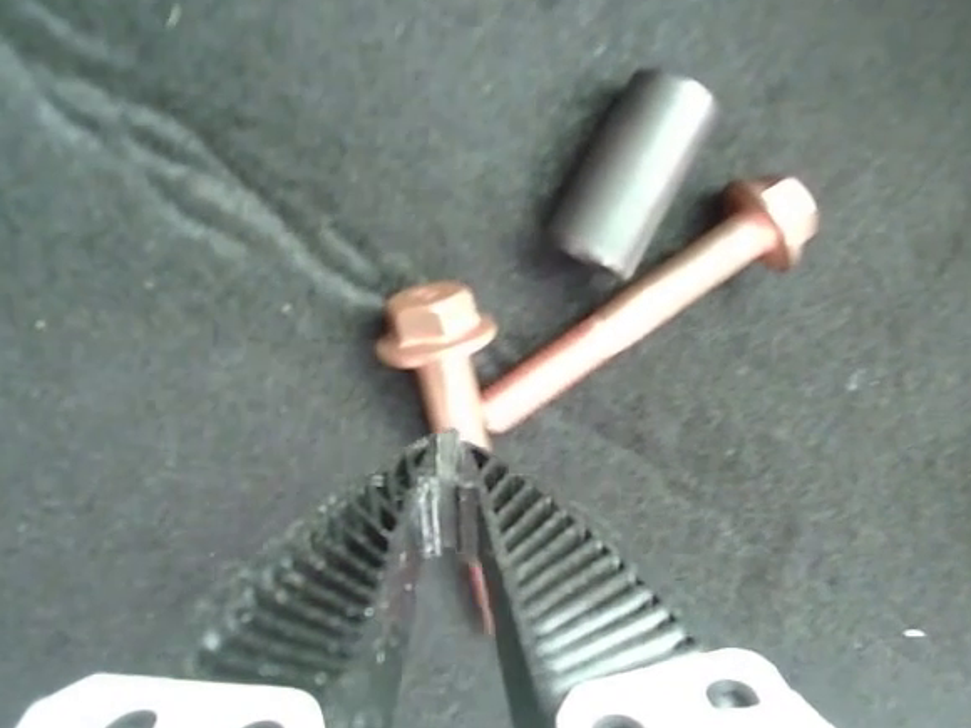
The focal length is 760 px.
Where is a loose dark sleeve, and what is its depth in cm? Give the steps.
Location: (635, 173)
Endpoints: (579, 261), (680, 76)
Apparent size = sqrt((680 - 579)^2 + (261 - 76)^2) = 211 px
Real size ≈ 3.6 cm
Depth = focal length * real size / apparent size = 760 * 3.6 / 211 = 13.0 cm
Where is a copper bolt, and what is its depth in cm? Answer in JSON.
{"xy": [439, 332], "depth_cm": 12.8}
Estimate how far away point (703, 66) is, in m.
0.146
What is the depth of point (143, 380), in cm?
12.9
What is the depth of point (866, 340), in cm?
17.1
